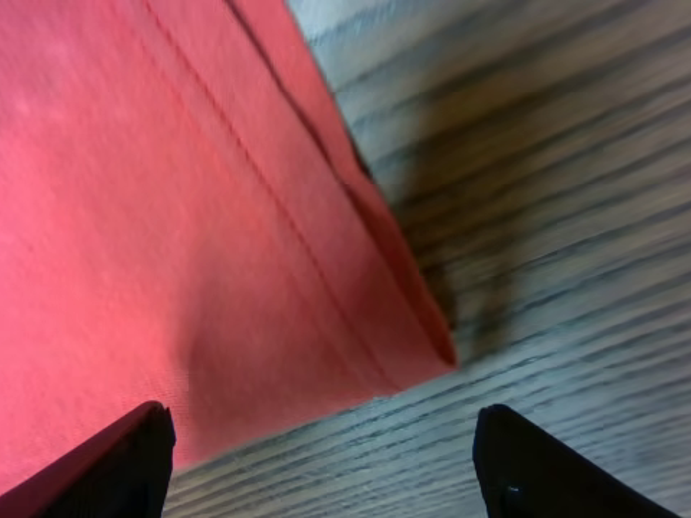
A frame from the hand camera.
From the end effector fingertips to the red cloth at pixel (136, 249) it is 6.0 cm.
